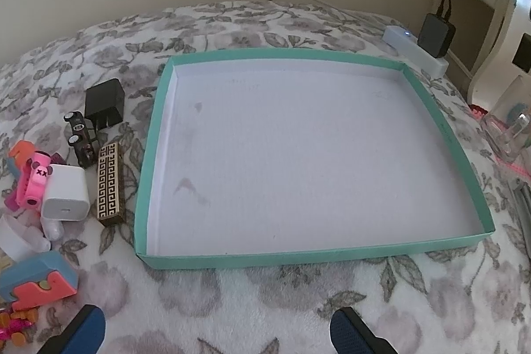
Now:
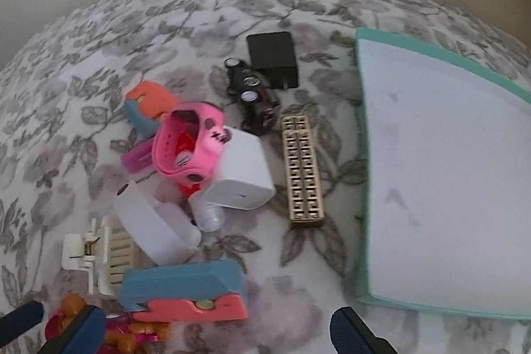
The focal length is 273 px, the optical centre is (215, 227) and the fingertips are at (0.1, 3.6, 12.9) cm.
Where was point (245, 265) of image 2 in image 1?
[78, 259]
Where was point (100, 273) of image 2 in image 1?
out of view
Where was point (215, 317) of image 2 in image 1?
[56, 296]
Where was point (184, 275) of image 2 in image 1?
[26, 264]
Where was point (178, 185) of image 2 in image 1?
[36, 213]
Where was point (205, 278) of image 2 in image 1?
[36, 263]
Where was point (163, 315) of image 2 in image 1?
[26, 301]
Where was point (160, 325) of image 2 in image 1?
[28, 310]
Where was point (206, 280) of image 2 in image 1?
[37, 264]
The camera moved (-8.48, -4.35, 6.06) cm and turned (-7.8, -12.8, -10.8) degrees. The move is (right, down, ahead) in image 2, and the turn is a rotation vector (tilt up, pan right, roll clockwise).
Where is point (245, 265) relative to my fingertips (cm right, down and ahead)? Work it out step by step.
Match in image 1: (78, 259)
Lens distortion: too large to triangulate
Depth by eye ≈ 16.5 cm
Right of the camera = (x - centre x) × depth / focal length = (245 - 215) × 16.5 / 273 = 1.8 cm
Down from the camera = (y - centre y) × depth / focal length = (265 - 227) × 16.5 / 273 = 2.3 cm
Offset = (right, down, depth) - fingertips = (1.8, 2.3, 16.5) - (0.1, 3.6, 12.9) = (1.7, -1.3, 3.6) cm
Between the fingers? no
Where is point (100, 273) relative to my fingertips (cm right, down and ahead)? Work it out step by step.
Match in image 1: out of view, so can't triangulate
Depth by eye ≈ 15.0 cm
Right of the camera ≈ -6.8 cm
Down from the camera ≈ 2.7 cm
Offset = (right, down, depth) - fingertips = (-6.8, 2.7, 15.0) - (0.1, 3.6, 12.9) = (-6.9, -0.9, 2.1) cm
Between the fingers? no
